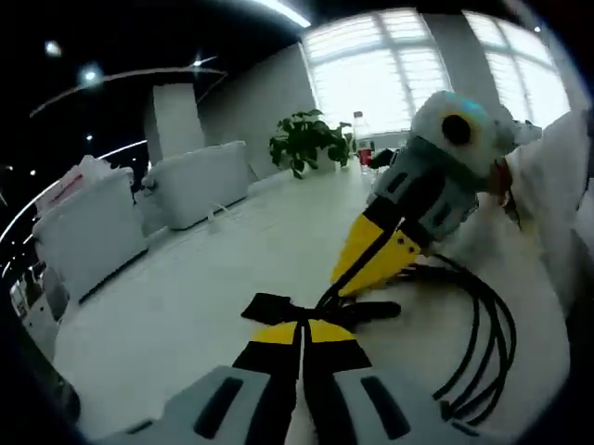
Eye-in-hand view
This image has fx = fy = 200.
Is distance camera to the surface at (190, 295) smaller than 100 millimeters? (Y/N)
N
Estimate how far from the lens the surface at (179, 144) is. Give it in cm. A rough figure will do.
230 centimeters
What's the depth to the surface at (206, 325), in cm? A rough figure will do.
17 centimeters
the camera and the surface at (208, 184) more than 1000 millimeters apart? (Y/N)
N
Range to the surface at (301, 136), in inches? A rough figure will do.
33 inches
